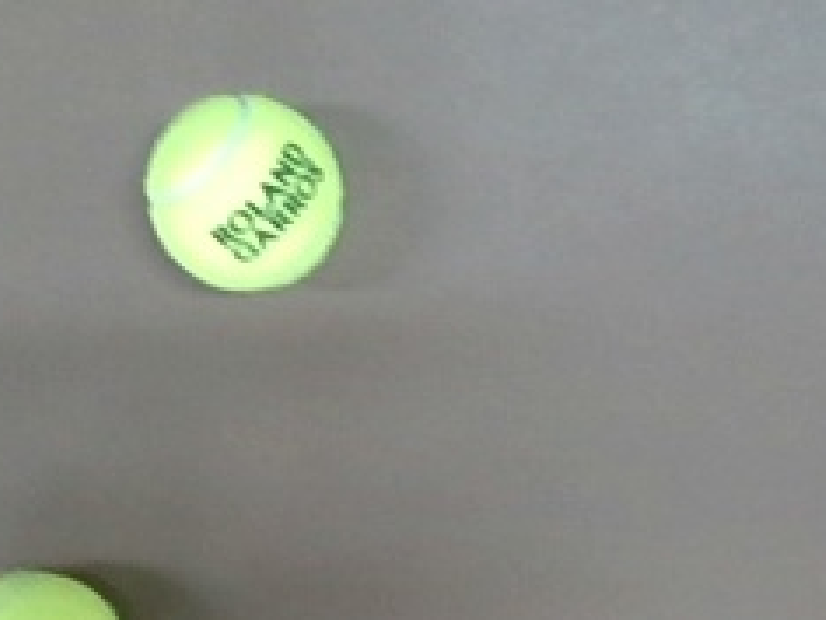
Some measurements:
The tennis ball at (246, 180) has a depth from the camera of 45.5 cm.
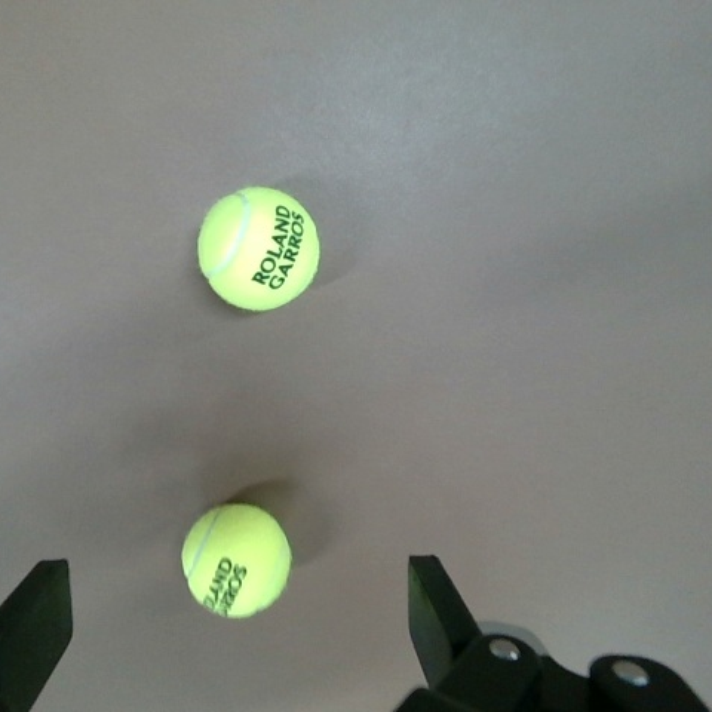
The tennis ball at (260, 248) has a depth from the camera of 29.8 cm.
